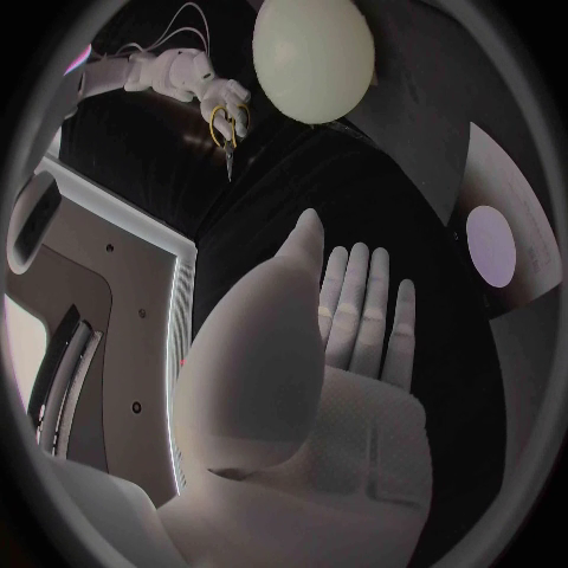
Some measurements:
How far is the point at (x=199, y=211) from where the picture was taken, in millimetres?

1401 mm

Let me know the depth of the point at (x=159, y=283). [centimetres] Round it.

126 cm

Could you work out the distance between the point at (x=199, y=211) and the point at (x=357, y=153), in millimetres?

1428 mm

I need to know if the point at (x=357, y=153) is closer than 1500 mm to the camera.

Yes

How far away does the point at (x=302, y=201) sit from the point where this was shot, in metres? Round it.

0.82 m

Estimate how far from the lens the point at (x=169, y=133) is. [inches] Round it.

33 in

